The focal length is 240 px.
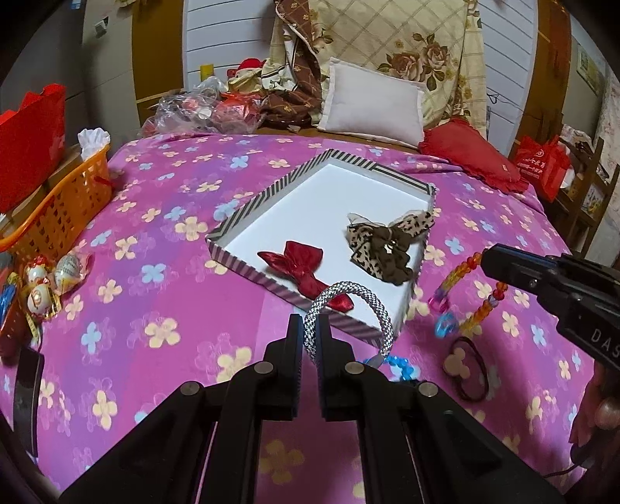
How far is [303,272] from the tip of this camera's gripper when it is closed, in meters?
0.108

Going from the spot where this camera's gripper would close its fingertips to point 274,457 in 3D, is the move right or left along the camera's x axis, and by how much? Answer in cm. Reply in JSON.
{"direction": "left", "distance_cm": 2.8}

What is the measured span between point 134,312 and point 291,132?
2.460 ft

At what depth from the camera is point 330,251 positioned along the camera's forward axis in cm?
29.9

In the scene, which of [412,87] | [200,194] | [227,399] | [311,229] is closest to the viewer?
[227,399]

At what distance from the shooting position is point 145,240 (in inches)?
10.97

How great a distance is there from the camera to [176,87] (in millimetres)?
807

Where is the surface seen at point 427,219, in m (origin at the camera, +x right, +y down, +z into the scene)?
(0.158, -0.055, 0.291)

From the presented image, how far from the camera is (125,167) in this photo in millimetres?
435

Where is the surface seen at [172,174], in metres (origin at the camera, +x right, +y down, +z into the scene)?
(-0.293, -0.183, 0.423)

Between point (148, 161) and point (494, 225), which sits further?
point (148, 161)

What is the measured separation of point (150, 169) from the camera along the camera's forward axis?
442 millimetres

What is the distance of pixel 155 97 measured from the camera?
0.820 meters

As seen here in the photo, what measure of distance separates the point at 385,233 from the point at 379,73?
0.889 metres

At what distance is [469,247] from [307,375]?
328 millimetres

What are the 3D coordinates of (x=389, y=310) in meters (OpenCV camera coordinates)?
(0.085, 0.054, 0.245)

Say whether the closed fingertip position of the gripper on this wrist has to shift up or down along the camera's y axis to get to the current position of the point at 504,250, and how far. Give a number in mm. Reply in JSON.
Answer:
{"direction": "up", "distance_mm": 41}

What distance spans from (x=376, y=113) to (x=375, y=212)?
0.590 meters

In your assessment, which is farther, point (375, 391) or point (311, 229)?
point (311, 229)

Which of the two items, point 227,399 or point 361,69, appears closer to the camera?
point 227,399

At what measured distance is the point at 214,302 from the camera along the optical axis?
238 millimetres

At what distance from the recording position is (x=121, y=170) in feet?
1.399

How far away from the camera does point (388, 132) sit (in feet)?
2.409

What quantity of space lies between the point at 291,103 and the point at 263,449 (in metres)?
0.900

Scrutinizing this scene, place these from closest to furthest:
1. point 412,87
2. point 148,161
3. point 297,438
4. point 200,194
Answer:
1. point 297,438
2. point 200,194
3. point 148,161
4. point 412,87

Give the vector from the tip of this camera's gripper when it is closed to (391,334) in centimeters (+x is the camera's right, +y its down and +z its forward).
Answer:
(4.9, 1.0, 0.3)

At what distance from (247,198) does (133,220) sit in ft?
0.688
